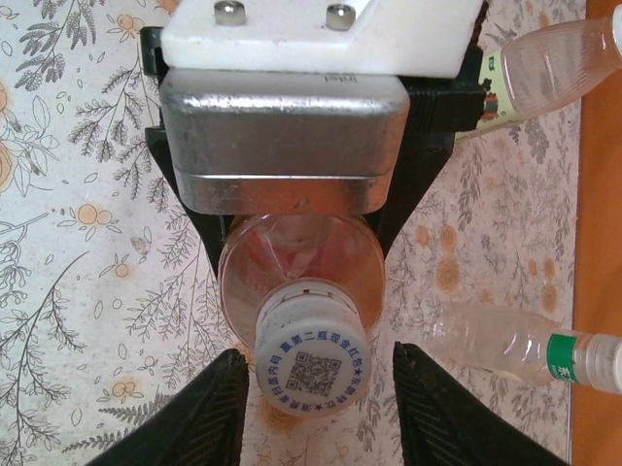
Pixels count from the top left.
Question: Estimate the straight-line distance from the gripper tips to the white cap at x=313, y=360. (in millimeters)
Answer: about 6 millimeters

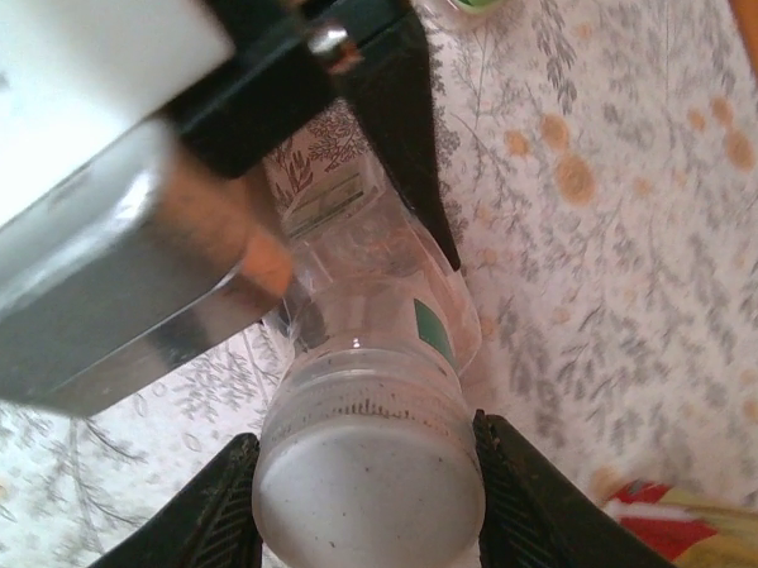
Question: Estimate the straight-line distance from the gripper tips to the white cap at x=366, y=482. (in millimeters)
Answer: about 19 millimeters

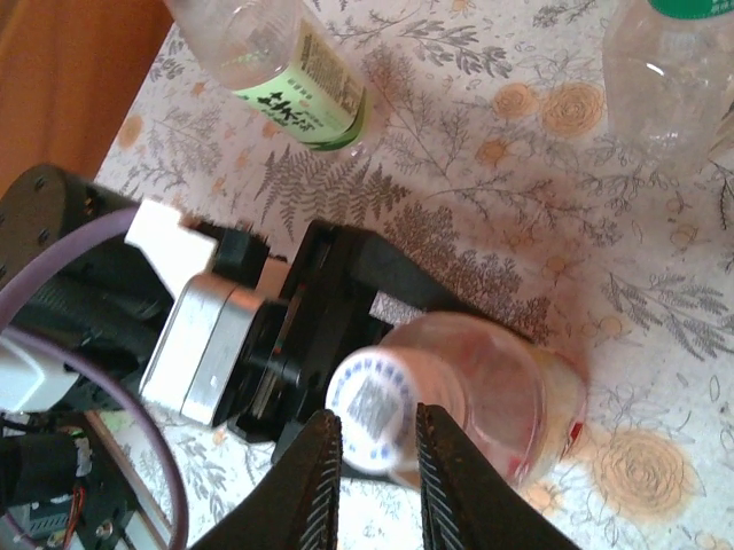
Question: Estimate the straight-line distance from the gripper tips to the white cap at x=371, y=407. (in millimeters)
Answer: about 13 millimeters

